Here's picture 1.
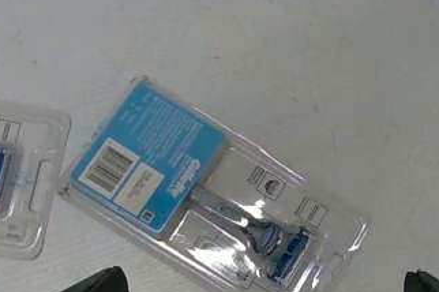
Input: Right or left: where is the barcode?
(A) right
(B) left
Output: (B) left
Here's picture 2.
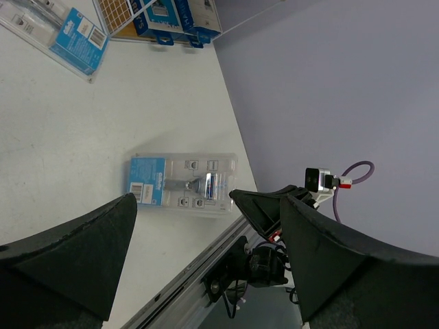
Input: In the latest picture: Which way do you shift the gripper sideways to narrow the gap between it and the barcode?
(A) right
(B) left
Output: (B) left
